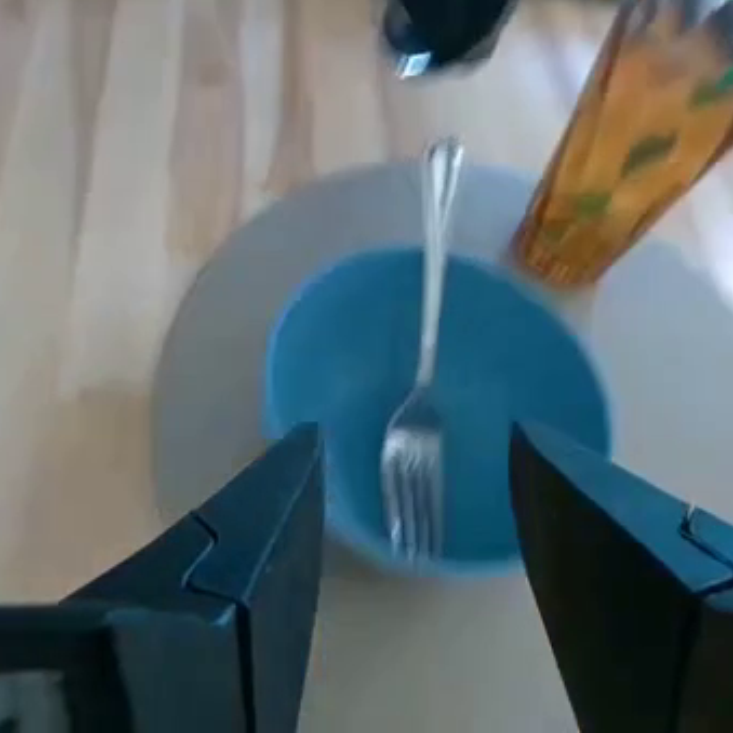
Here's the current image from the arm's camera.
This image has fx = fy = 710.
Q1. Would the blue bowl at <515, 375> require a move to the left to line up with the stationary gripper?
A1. Yes.

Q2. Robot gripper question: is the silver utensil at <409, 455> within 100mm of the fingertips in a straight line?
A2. No.

